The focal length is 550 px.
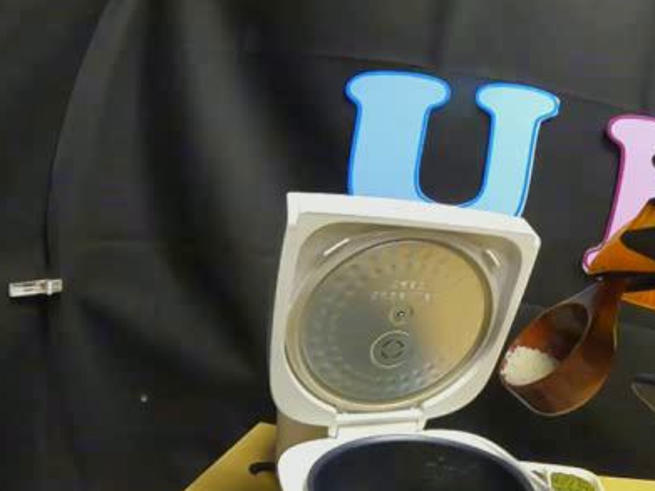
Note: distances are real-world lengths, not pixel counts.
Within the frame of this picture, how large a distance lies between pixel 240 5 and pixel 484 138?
0.497m

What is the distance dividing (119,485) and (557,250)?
35.95 inches

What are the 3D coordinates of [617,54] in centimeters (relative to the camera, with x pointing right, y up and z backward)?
(42.5, 37.1, -72.0)

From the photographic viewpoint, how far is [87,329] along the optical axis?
87.5 centimetres

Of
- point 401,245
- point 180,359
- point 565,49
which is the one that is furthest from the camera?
point 180,359

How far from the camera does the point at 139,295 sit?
875 mm

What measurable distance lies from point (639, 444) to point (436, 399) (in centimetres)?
46.8

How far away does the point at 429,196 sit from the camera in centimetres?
78.2

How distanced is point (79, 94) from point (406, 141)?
590 millimetres

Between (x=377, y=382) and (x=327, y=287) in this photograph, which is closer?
(x=327, y=287)

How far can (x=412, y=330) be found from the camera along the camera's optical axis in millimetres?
482

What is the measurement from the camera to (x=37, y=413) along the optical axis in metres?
0.793

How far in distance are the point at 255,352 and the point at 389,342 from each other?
408 millimetres

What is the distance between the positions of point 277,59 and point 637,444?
3.040ft

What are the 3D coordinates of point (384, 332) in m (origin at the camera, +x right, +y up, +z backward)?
(0.051, -0.089, -0.477)

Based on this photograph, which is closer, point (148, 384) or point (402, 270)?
point (402, 270)

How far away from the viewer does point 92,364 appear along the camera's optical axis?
87.5 centimetres

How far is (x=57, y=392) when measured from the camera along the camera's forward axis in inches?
33.24

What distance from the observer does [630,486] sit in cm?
61.7

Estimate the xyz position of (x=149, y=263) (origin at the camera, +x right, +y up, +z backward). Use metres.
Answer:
(-0.300, -0.023, -0.871)

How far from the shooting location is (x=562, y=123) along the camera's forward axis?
740mm

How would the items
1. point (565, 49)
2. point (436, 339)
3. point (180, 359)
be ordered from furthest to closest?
point (180, 359) → point (565, 49) → point (436, 339)

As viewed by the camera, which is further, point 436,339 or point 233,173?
point 233,173
